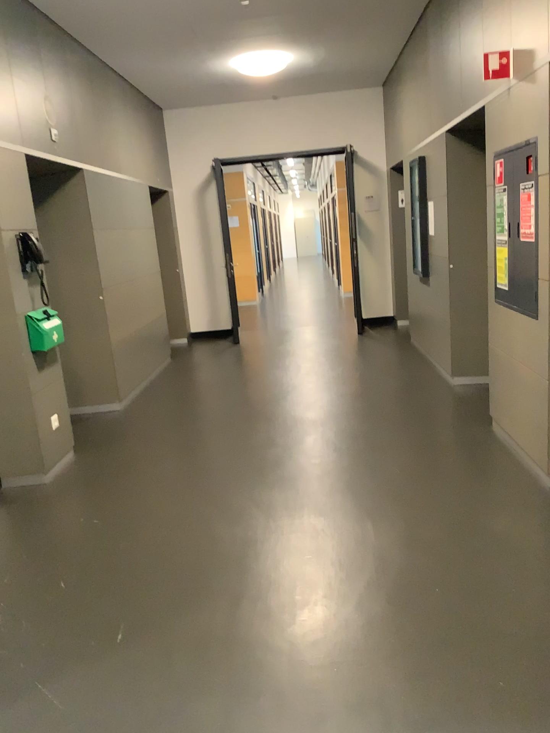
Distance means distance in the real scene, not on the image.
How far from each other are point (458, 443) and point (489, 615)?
69.4 inches

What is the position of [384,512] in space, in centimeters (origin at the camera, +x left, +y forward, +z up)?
(-55, 310, -76)

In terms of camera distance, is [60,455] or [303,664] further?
[60,455]

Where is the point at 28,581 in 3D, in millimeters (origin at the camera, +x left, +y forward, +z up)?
(1125, 2764, -986)

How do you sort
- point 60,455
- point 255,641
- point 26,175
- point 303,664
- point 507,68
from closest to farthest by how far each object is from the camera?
1. point 303,664
2. point 255,641
3. point 507,68
4. point 26,175
5. point 60,455

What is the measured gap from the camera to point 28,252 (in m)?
3.87

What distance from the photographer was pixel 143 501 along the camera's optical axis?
11.5 ft

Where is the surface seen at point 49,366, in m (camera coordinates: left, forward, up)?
(1.51, 4.03, -0.01)

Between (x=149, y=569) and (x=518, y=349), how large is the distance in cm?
233

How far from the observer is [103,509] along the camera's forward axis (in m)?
3.44

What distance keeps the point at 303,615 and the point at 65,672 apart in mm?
877

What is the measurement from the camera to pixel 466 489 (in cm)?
325

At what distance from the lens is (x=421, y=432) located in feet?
13.8

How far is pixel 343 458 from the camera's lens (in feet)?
12.7

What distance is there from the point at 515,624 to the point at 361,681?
0.63 meters

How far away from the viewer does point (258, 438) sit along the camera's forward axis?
14.3 feet

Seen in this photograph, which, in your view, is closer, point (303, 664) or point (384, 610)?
point (303, 664)

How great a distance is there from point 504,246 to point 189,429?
261 cm

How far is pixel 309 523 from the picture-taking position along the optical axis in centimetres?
305

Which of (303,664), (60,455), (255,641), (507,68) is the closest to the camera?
(303,664)

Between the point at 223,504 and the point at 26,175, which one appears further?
the point at 26,175

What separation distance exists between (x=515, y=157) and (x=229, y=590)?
2.63 m

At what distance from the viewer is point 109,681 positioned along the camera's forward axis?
2.08 m
